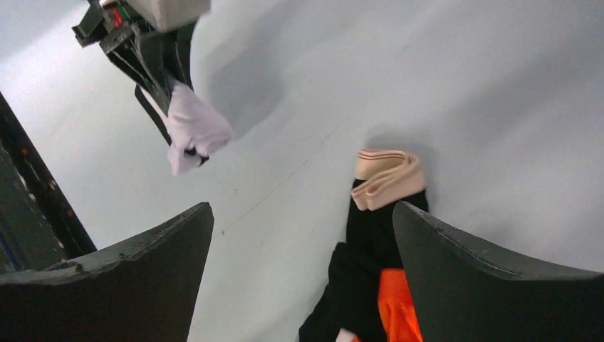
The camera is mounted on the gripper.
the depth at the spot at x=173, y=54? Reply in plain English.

The depth is 263 mm.

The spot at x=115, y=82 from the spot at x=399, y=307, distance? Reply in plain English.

My estimate is 441 mm.

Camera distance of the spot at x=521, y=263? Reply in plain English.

It's roughly 74 mm from the lens.

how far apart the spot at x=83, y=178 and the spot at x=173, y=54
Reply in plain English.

Straight line: 245 mm.

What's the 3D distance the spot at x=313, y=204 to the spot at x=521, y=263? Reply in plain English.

That's roughly 302 mm.

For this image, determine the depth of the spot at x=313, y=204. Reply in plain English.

Looks like 372 mm.

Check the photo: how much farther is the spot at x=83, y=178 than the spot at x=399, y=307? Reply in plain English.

Roughly 108 mm.

